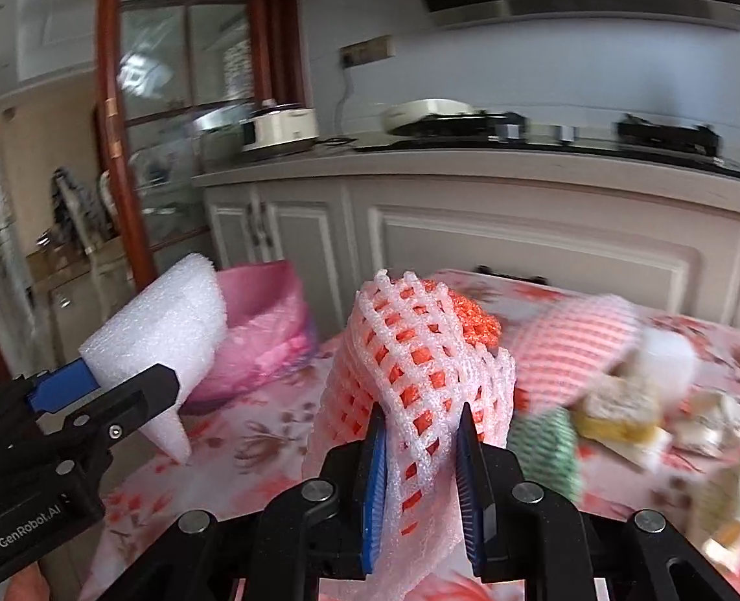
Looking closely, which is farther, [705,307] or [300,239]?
[300,239]

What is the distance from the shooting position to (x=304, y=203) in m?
0.947

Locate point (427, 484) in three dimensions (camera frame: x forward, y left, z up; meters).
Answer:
(0.099, -0.015, -0.049)

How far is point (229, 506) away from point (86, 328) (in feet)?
9.361

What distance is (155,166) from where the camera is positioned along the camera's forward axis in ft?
4.343

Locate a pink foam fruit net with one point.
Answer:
[422,364]

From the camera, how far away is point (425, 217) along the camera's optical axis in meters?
0.721

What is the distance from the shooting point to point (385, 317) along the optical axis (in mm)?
131

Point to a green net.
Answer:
(545, 448)

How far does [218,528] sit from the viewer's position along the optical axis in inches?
2.65

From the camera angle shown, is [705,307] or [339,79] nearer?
[705,307]

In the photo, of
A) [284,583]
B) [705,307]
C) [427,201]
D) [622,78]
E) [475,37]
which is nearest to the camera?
[284,583]

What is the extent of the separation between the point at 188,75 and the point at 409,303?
5.474 feet

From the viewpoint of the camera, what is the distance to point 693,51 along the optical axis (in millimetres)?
604

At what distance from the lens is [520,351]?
254 millimetres

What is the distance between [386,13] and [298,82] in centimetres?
52.3

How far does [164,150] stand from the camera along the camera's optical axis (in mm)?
1336

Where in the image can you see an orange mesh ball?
[474,312]

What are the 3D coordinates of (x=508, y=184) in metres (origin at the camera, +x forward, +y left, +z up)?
(0.576, -0.210, 0.182)

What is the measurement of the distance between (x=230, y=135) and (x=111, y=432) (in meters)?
1.680
